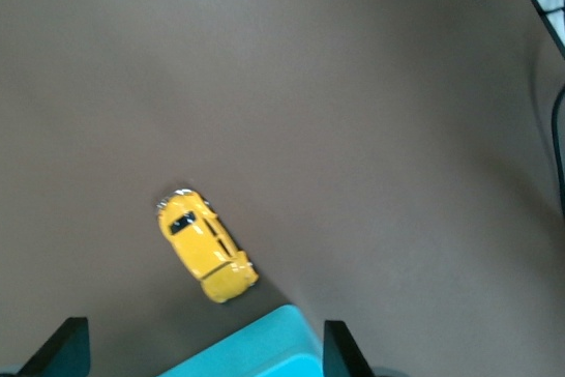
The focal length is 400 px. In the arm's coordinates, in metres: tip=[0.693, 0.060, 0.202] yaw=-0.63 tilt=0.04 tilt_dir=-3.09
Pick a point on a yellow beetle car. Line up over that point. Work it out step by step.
Yellow beetle car: pixel (220, 266)
Going straight down, the gripper lands at: (229, 217)
Offset right in the picture: about -0.007 m
Offset up in the picture: about -0.036 m
Picture right, in the arm's axes = (cos(yaw), sin(yaw)) = (cos(-0.63), sin(-0.63)) = (0.808, -0.589)
Picture up, in the arm's axes = (-sin(yaw), cos(yaw)) = (0.589, 0.808)
Move = offset right * picture right + offset up * picture up = -0.007 * (0.808, -0.589) + (-0.036) * (0.589, 0.808) = (-0.027, -0.025) m
New position = tip + move = (0.693, 0.060) + (-0.027, -0.025) = (0.666, 0.035) m
Length of the move = sqrt((-0.027)^2 + (-0.025)^2) = 0.037 m
Lined up to begin with (within 0.02 m)? 0.037 >= 0.02, so no
